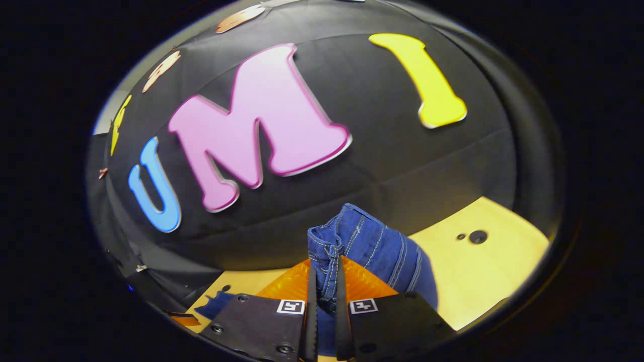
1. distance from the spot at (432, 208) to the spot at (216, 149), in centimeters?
51.0 centimeters
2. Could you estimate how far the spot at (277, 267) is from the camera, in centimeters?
43.0 centimeters
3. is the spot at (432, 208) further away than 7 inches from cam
yes
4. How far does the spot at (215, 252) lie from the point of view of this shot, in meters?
0.402 meters
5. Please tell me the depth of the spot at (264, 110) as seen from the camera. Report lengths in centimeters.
24.5 centimeters
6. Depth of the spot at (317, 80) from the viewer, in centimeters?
22.3 centimeters
